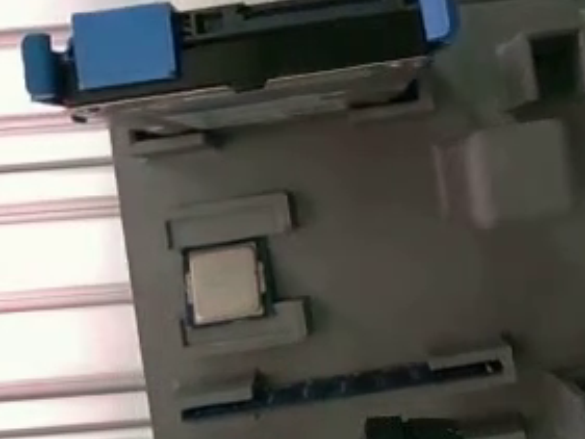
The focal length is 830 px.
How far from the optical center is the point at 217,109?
10.36 inches

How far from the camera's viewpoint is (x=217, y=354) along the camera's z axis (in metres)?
0.37

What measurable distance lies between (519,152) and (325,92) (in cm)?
7.0

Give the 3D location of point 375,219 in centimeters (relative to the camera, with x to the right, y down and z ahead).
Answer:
(3.7, 0.0, 36.9)

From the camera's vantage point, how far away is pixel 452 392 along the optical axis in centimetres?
35.1

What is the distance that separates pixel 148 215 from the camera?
374 millimetres

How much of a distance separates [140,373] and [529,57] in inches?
8.70

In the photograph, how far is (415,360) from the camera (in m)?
0.37

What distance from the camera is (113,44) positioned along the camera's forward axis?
0.717 feet

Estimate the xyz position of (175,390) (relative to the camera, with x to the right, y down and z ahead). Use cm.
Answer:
(-5.0, 7.4, 37.3)

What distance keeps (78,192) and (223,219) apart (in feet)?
0.23

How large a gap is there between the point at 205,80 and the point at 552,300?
21.6cm

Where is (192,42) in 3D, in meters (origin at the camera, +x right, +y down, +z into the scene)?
(-0.027, -0.048, 0.221)

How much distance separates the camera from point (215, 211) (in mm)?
362

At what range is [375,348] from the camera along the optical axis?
372mm

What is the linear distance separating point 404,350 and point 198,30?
199 millimetres

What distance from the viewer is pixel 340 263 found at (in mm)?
371
